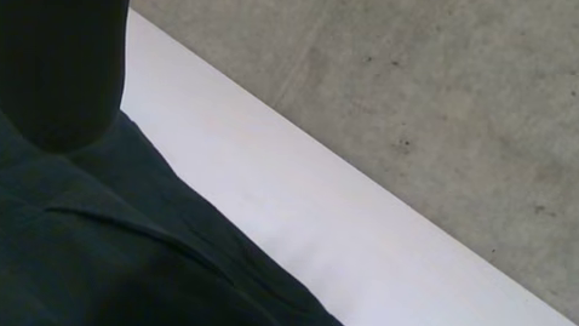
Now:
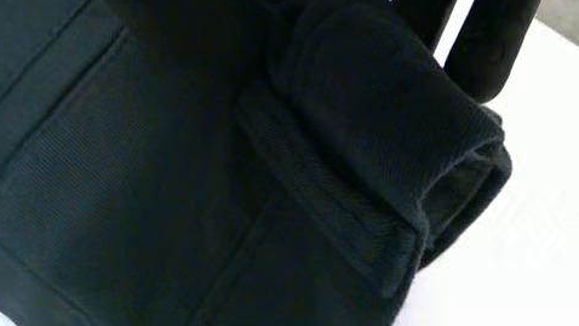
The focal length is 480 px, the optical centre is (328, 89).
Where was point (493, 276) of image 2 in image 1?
out of view
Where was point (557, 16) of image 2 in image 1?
[424, 203]
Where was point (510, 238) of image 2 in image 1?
out of view
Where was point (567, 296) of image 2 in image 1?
out of view
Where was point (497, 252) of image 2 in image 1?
out of view
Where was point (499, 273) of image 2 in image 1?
out of view
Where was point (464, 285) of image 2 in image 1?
out of view
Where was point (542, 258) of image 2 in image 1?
out of view
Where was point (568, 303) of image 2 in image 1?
out of view
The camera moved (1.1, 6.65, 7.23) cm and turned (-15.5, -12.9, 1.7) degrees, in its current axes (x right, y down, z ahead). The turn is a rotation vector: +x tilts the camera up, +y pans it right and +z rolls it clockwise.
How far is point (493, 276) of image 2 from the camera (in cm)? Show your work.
Same point in image 1: out of view, so can't triangulate
Estimated depth: about 37.6 cm
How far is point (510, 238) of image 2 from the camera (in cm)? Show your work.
Same point in image 1: out of view, so can't triangulate
Estimated depth: about 40.0 cm
